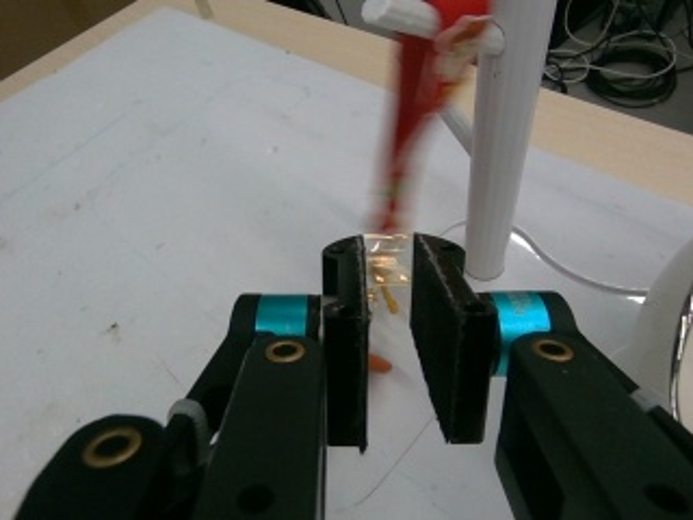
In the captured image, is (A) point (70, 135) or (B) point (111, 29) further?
(B) point (111, 29)

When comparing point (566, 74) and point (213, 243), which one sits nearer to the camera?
point (213, 243)

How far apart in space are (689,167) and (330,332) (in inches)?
11.45

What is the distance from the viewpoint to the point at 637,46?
4.192 ft

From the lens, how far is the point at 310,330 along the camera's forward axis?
0.273 ft

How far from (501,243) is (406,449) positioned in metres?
0.099

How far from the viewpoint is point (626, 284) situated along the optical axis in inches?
8.93

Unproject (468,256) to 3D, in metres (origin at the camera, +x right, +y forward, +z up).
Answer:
(0.058, 0.223, 0.001)

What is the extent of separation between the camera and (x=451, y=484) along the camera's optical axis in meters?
0.190

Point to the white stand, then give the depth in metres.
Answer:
(503, 139), 0.163 metres

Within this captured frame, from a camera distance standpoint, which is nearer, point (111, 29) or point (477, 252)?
point (477, 252)

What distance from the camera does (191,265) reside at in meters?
0.276

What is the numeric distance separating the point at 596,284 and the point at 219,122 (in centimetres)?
27.6

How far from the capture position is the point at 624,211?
0.254m

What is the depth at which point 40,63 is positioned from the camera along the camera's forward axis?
486 millimetres

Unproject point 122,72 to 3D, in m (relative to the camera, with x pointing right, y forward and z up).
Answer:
(-0.204, 0.422, 0.170)

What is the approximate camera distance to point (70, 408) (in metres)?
0.233

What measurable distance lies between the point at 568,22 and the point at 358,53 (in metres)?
1.245

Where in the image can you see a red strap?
(412, 98)
